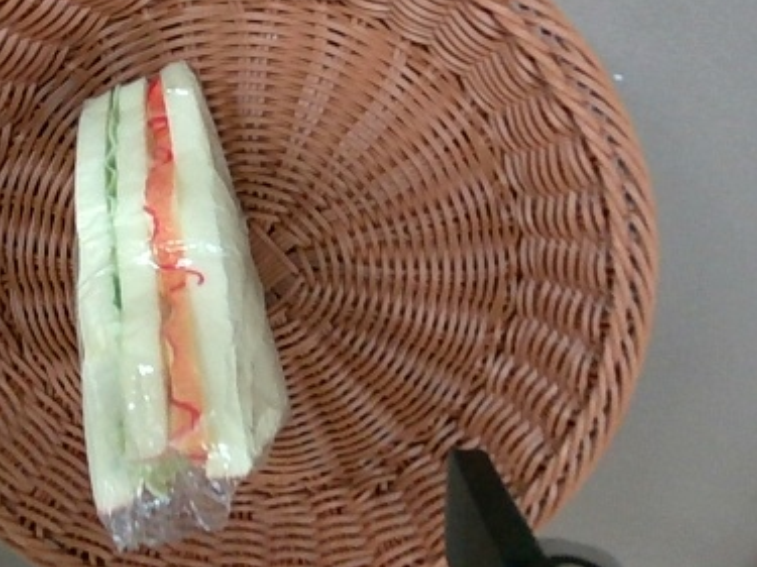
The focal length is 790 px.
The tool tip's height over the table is 6.9 in.
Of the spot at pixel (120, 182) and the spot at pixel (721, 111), the spot at pixel (721, 111) is lower.
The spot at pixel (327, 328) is 0.6 in above the table.
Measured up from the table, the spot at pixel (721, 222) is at 0.0 in.
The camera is 12.6 in above the table.
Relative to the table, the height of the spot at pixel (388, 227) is 0.6 in.
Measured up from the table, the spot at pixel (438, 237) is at 0.6 in.
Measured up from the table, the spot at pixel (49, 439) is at 0.8 in.
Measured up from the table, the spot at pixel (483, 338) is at 0.6 in.
